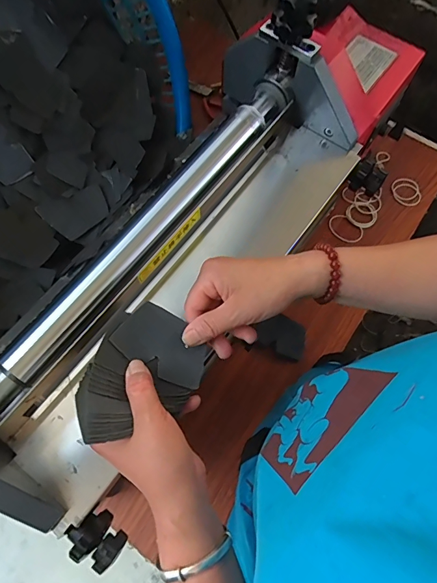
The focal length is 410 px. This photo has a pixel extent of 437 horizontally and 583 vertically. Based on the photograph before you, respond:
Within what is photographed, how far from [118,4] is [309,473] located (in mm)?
605

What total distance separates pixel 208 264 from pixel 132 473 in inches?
6.91

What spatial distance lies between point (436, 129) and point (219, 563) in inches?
51.47

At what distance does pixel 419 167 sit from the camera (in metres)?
0.73

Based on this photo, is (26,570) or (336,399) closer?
(336,399)

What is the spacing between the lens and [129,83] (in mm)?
586

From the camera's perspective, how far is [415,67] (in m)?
0.58

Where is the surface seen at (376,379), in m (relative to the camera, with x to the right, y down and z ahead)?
(0.106, 0.059, 0.272)

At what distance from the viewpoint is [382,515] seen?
0.594 ft

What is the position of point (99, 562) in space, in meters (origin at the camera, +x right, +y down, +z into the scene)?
(-0.106, 0.242, 0.361)

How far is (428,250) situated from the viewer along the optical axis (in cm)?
35.8

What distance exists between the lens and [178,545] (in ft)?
0.95

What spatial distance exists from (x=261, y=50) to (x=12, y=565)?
0.70m

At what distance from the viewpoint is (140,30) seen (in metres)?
0.56

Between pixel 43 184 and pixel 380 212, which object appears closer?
pixel 43 184

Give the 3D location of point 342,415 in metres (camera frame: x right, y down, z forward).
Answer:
(0.084, 0.084, 0.275)

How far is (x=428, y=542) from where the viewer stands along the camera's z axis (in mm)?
159

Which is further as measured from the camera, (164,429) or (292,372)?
(292,372)

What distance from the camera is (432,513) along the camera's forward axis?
0.561 ft

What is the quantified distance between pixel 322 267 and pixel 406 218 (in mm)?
444

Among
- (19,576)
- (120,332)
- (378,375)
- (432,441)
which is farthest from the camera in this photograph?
(19,576)

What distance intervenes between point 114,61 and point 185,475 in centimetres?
55.0

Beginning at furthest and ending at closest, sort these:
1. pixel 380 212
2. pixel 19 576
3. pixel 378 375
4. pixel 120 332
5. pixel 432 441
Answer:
pixel 380 212, pixel 19 576, pixel 120 332, pixel 378 375, pixel 432 441
